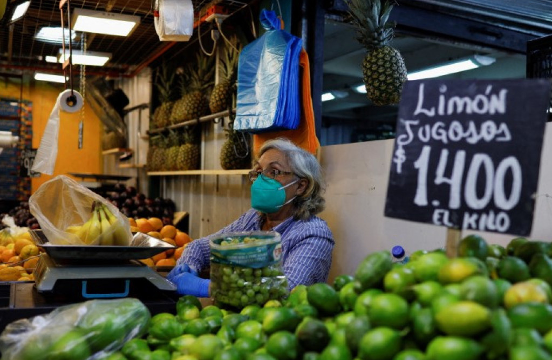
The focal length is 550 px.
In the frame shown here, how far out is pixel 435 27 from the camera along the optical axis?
4530 millimetres

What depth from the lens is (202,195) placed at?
594 cm

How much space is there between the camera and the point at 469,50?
284 inches

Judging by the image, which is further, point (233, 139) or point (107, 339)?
point (233, 139)

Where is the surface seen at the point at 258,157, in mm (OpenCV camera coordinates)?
(-109, -143, 3487)

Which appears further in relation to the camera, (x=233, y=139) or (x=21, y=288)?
(x=233, y=139)

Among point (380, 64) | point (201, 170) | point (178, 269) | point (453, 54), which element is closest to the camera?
point (178, 269)

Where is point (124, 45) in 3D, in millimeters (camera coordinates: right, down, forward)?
(-1805, -1612, 6635)

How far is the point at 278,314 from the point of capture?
141 cm

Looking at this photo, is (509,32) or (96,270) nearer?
(96,270)

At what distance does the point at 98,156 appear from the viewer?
10.0 meters

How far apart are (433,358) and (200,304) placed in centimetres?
108

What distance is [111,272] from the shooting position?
2.01m

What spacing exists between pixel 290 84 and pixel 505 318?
267 centimetres

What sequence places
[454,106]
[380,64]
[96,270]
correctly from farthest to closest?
[380,64] > [96,270] > [454,106]

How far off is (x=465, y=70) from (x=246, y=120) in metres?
5.48

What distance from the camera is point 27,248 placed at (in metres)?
4.04

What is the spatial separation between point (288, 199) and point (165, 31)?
1.58m

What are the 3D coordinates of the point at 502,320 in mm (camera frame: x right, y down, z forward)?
(419, 261, 1010)

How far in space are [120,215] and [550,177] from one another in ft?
5.58

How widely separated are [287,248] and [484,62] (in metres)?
4.75

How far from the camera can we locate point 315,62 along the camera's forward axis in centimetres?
404

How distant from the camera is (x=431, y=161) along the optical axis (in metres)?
1.46
